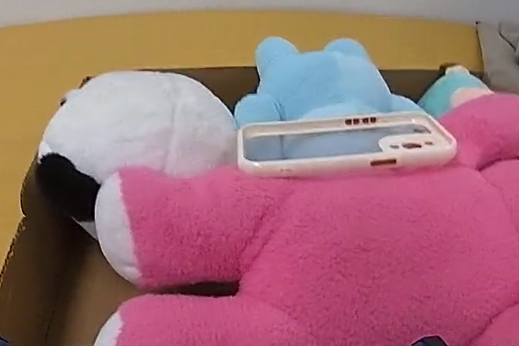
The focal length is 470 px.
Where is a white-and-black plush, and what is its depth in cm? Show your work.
Location: (156, 120)
Edges: (37, 184), (212, 94)
Size in the image = √((212 - 37)² + (184 - 94)²) = 197 px
Real size ≈ 14.1 cm
Depth = focal length · real size / size in the image = 470 · 14.1 / 197 = 33.6 cm
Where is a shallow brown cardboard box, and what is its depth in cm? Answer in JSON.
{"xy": [58, 289], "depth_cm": 34.5}
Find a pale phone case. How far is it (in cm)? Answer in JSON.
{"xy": [401, 140], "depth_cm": 30.8}
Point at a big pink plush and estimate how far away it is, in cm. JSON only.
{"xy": [494, 251], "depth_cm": 23.4}
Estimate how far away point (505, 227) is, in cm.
24.1
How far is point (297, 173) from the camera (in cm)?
28.7
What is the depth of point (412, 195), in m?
0.264
